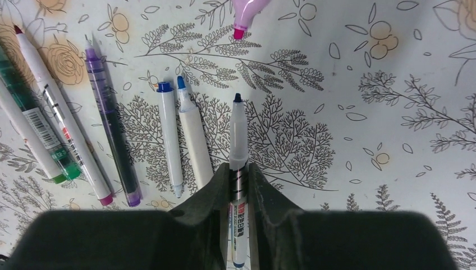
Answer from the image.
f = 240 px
Is the fingertip distance to the pink cap @ column 106, row 201 shorter than 20 cm? -> yes
Is the thin white pen @ column 45, row 81 leftward or rightward of the gripper? -> left
my fingertips and the white pen barrel @ column 191, row 119: how far apart? -> 4.1 cm
tcp to the thin white pen @ column 45, row 81 along the approach axis, how far -> 4.7 cm
